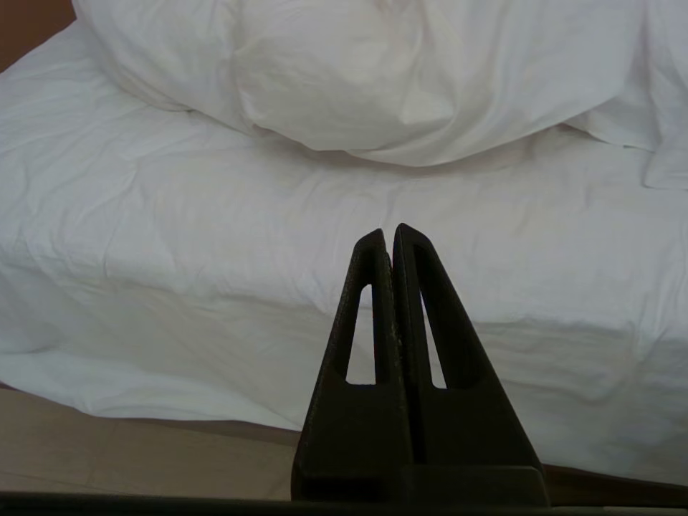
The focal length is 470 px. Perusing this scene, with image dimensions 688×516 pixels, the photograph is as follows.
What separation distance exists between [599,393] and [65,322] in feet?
1.966

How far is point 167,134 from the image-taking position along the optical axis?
23.12 inches

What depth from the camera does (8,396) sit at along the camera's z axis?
3.186 ft

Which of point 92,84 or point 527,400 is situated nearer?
point 527,400

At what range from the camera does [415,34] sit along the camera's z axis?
417 millimetres

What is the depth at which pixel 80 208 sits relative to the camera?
512 mm

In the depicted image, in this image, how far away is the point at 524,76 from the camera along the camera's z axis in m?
0.445

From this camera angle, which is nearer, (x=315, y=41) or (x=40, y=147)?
(x=315, y=41)

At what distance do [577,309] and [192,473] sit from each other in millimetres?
732

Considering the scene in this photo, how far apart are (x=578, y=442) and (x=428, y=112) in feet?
1.253

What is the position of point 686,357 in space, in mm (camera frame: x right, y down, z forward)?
(303, 88, 409)

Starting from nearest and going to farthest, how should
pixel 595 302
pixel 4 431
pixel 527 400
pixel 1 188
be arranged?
pixel 595 302, pixel 527 400, pixel 1 188, pixel 4 431

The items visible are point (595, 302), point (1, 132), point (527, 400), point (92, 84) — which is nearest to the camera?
point (595, 302)

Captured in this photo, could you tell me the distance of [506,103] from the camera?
0.428m

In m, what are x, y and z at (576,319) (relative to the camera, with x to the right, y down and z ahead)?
(0.207, 0.055, 0.415)

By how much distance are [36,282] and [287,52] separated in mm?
376

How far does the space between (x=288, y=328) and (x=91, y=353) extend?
0.312m

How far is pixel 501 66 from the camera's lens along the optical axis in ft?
1.526

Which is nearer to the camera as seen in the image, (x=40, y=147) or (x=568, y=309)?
(x=568, y=309)

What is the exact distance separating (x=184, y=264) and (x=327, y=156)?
0.201m

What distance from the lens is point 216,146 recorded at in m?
0.568

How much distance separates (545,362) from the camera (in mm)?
444

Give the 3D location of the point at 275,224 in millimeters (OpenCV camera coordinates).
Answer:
(-69, -34, 478)
